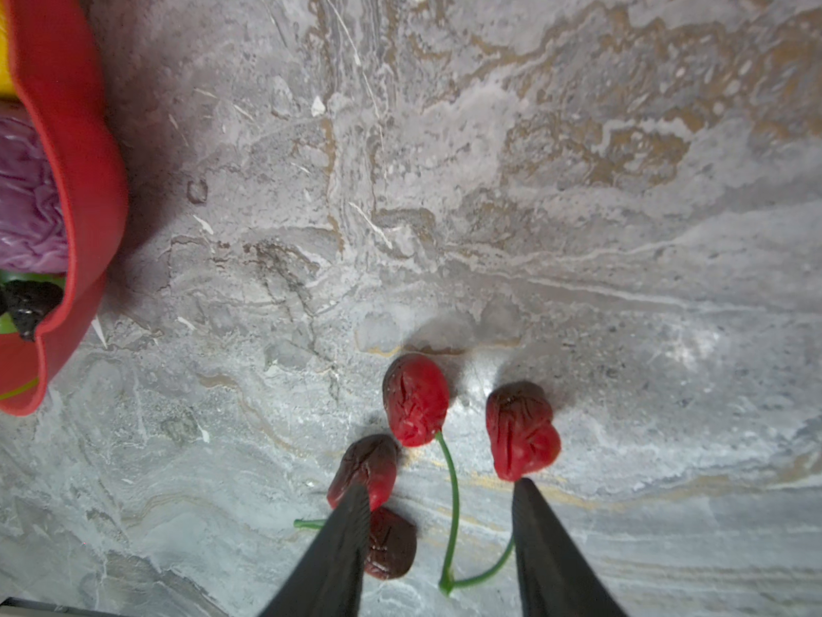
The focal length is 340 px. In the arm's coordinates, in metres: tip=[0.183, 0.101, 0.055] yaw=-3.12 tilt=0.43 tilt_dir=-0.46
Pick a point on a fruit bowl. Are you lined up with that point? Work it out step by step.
Fruit bowl: pixel (56, 71)
Spot straight below the gripper: (477, 411)
Gap right in the image ≈ -0.139 m
Gap up in the image ≈ 0.112 m
Image right, in the arm's axes = (cos(yaw), sin(yaw)) = (cos(-3.12), sin(-3.12)) = (-1.000, -0.022)
Image up, in the arm's axes = (-sin(yaw), cos(yaw)) = (0.022, -1.000)
Move = gap right * image right + gap up * image up = -0.139 * (-1.000, -0.022) + 0.112 * (0.022, -1.000) = (0.141, -0.109) m
Goal = tip + move = (0.183, 0.101) + (0.141, -0.109) = (0.324, -0.008) m
Distance to move = sqrt(0.141^2 + (-0.109)^2) = 0.178 m
Lined up (within 0.02 m)? 0.178 >= 0.02, so no
